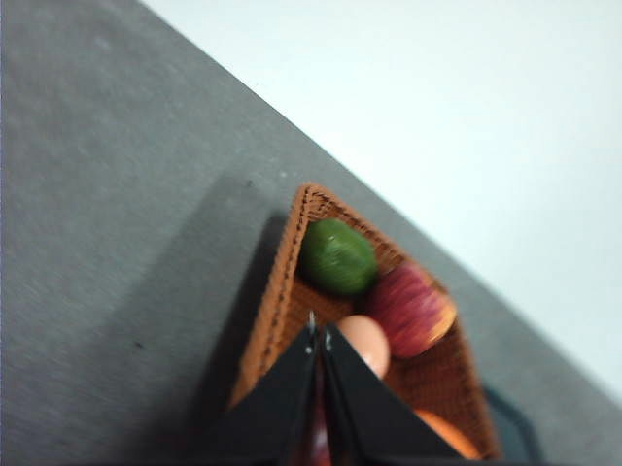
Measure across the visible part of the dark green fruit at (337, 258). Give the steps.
Physical size ≈ 5.7 cm
Endpoints: (323, 289), (352, 230)
Apparent size = sqrt((352 - 323)^2 + (289 - 230)^2) = 66 px
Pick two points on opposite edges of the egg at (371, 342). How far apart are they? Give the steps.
Physical size ≈ 4.4 cm
Endpoints: (350, 316), (388, 364)
Apparent size = sqrt((388 - 350)^2 + (364 - 316)^2) = 61 px
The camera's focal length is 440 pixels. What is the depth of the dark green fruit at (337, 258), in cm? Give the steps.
Distance from the camera = focal length * physical size / apparent size = 440 * 5.7 / 66 = 38.0 cm
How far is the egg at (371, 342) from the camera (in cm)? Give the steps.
Distance from the camera = focal length * physical size / apparent size = 440 * 4.4 / 61 = 31.7 cm
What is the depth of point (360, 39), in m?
0.66
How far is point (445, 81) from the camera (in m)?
0.68
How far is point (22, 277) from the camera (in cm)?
22.9
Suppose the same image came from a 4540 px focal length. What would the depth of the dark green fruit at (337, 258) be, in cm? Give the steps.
Distance from the camera = focal length * physical size / apparent size = 4540 * 5.7 / 66 = 392.1 cm
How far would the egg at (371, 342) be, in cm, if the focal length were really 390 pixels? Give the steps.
Distance from the camera = focal length * physical size / apparent size = 390 * 4.4 / 61 = 28.1 cm
